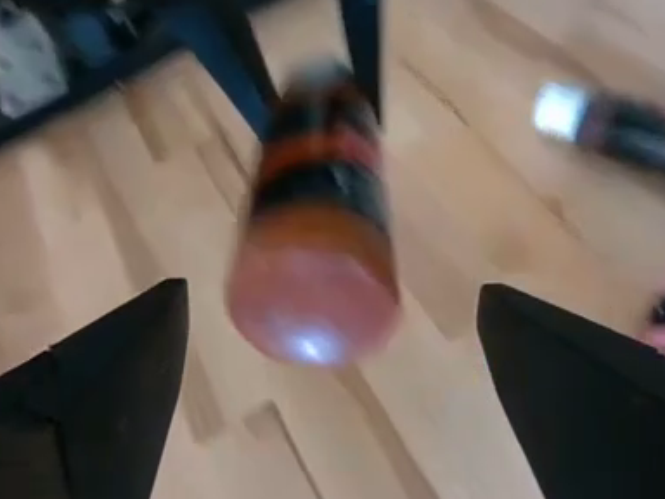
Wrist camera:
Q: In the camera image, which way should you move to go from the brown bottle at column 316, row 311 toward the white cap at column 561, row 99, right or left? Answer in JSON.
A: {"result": "right"}
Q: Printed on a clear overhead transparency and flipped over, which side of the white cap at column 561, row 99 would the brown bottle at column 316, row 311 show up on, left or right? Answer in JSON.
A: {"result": "right"}
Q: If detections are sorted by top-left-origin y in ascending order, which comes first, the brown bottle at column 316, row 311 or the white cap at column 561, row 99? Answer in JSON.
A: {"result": "the white cap"}
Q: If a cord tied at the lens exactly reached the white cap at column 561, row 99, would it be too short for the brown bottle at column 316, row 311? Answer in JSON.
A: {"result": "no"}
